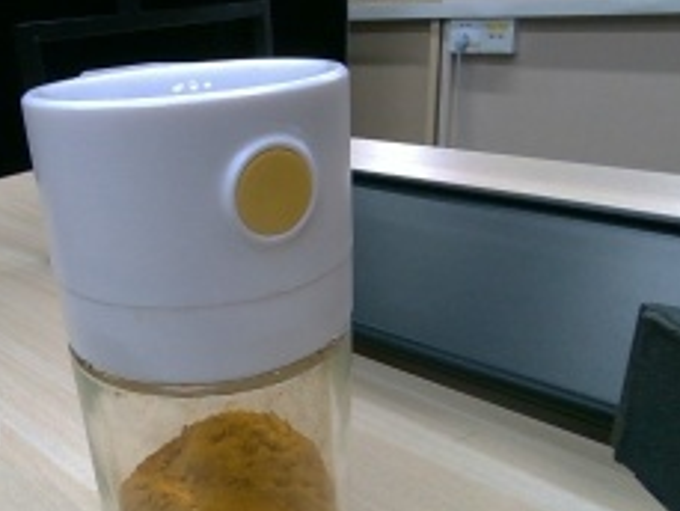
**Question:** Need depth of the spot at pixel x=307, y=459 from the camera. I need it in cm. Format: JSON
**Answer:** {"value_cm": 14.7}

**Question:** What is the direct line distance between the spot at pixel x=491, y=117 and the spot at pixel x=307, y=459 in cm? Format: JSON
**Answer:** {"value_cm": 168.9}

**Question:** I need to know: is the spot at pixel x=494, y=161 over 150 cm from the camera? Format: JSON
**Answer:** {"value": false}

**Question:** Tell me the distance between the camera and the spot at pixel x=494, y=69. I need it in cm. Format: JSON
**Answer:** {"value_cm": 169.3}

